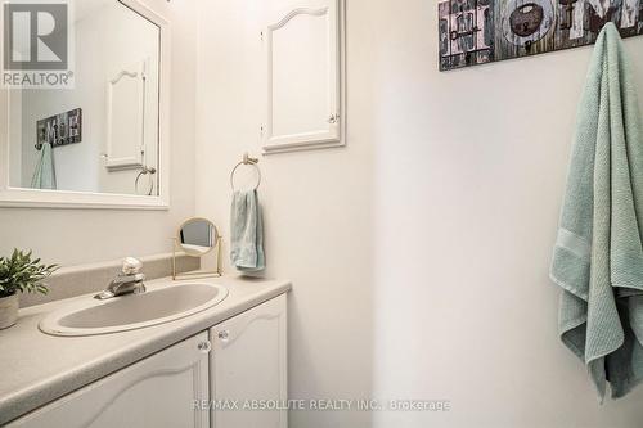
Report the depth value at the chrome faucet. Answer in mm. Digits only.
885
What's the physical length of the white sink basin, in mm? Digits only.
494
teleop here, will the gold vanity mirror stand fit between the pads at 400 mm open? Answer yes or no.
yes
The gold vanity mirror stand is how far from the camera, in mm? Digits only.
1169
